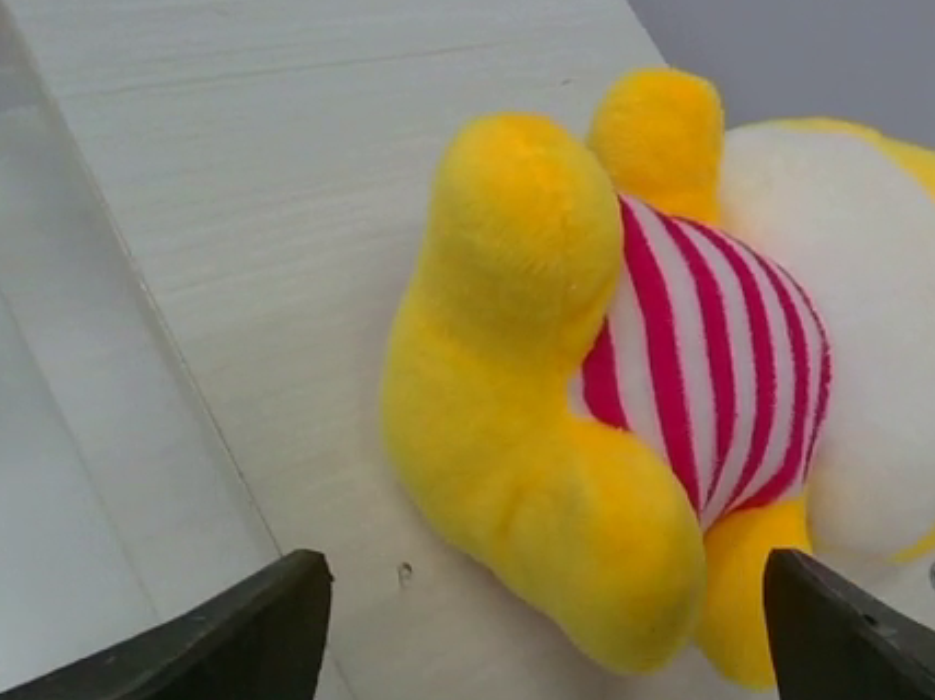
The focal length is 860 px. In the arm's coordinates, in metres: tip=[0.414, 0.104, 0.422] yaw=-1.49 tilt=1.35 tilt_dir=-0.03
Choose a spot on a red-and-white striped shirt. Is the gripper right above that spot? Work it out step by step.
Red-and-white striped shirt: pixel (706, 362)
Where the gripper would land: (436, 641)
Offset right in the image ≈ 0.024 m
Offset up in the image ≈ 0.039 m
Image right, in the arm's axes = (cos(yaw), sin(yaw)) = (cos(-1.49), sin(-1.49)) = (0.081, -0.997)
Image up, in the arm's axes = (-sin(yaw), cos(yaw)) = (0.997, 0.081)
Move = offset right · image right + offset up · image up = 0.024 · (0.081, -0.997) + 0.039 · (0.997, 0.081) = (0.041, -0.021) m
Target = tip + move = (0.414, 0.104) + (0.041, -0.021) = (0.455, 0.083) m
Distance to move = √(0.041² + (-0.021)²) = 0.046 m
Lined up (within 0.02 m)? 0.046 ≥ 0.02, so no
